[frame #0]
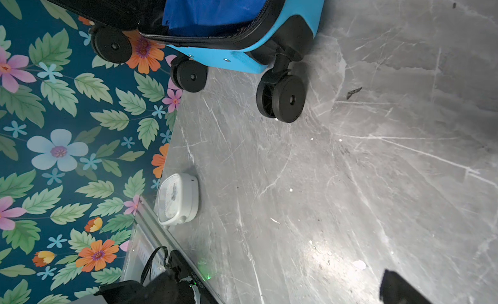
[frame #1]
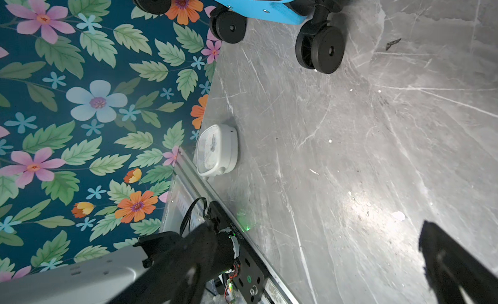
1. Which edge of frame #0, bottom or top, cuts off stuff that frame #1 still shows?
Bottom
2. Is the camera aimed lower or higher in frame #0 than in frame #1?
Higher
